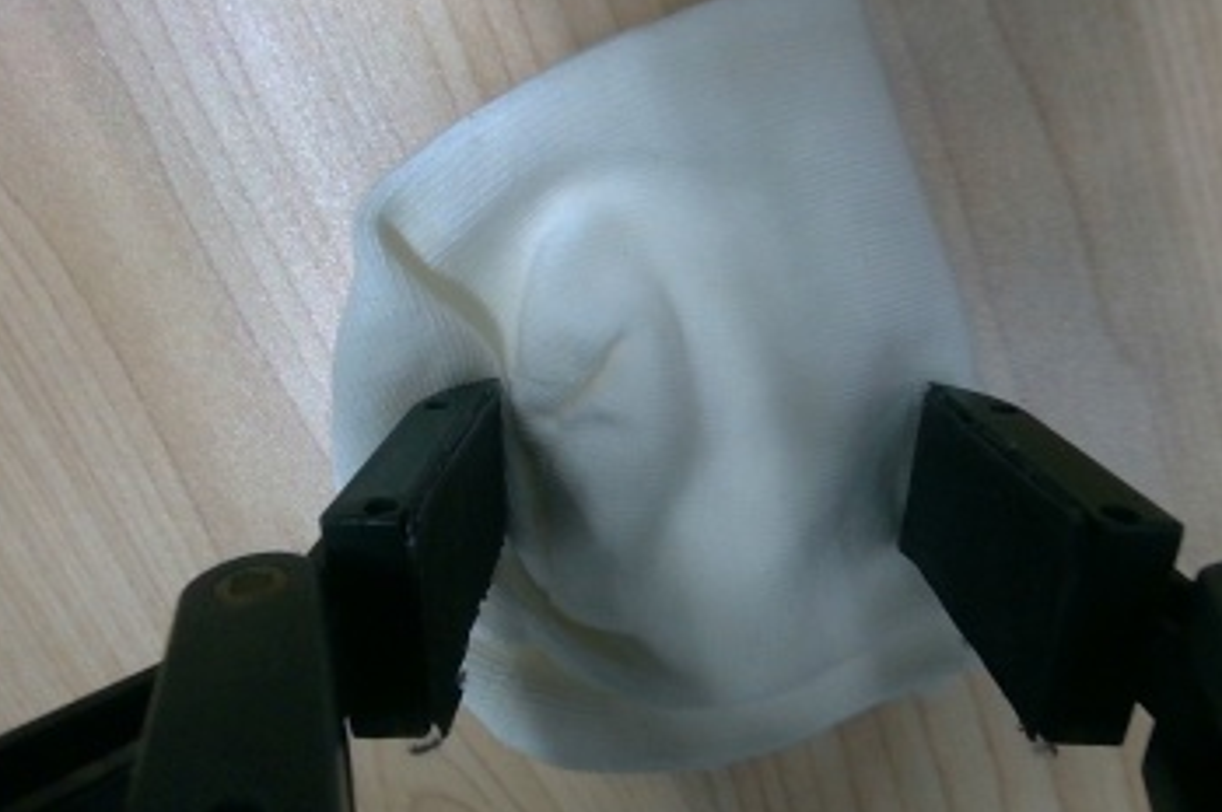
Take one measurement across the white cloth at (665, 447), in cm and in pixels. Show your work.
Actual span ≈ 9.3 cm
Endpoints: (544, 75), (764, 751)
Span in pixels = sqrt((764 - 544)^2 + (751 - 75)^2) = 711 px
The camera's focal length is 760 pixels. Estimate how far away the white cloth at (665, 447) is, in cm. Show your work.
Distance from the camera = focal length * actual span / span in pixels = 760 * 9.3 / 711 = 9.9 cm
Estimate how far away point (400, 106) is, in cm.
10.4
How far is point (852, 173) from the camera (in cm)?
8.8
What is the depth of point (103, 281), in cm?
10.9
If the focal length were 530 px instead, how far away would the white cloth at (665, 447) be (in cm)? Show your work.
Distance from the camera = focal length * actual span / span in pixels = 530 * 9.3 / 711 = 6.9 cm
